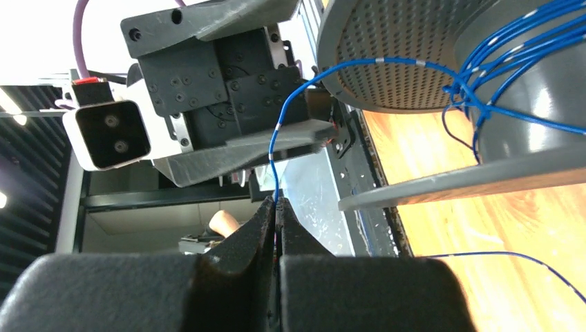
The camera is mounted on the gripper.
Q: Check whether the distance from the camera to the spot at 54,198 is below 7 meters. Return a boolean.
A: True
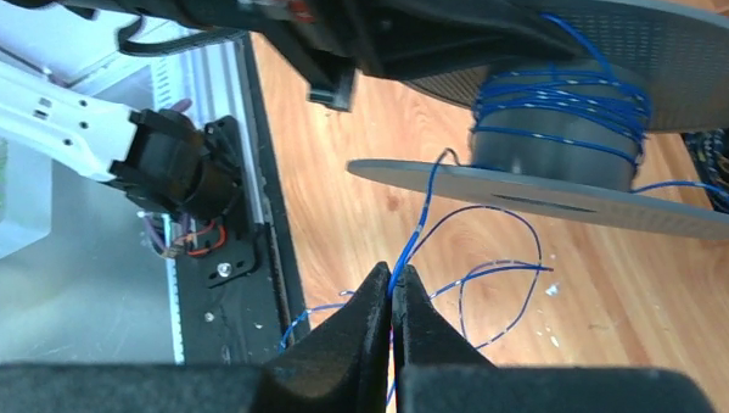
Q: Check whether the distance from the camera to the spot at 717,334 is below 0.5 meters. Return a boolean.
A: True
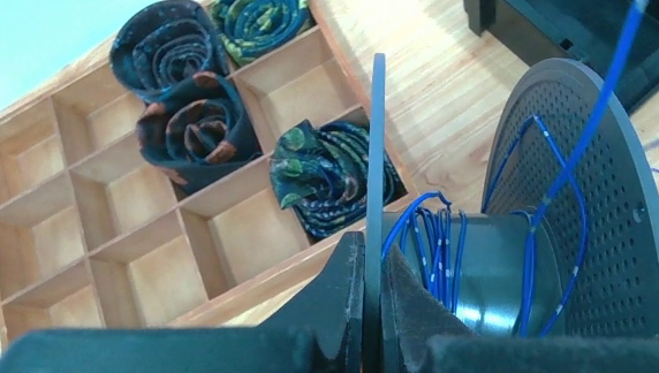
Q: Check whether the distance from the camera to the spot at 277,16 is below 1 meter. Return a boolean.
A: True
